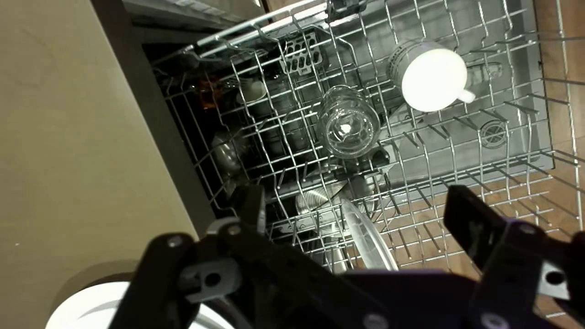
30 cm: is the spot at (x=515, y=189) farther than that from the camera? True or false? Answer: true
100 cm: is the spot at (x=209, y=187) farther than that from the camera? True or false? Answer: false
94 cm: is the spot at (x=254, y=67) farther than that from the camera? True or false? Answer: false
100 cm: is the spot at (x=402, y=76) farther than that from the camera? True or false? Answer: false
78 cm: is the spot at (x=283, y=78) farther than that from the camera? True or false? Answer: false
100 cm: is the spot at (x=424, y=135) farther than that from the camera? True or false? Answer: false
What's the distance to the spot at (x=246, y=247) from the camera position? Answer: The image puts the spot at (x=246, y=247) at a depth of 10.5 cm.
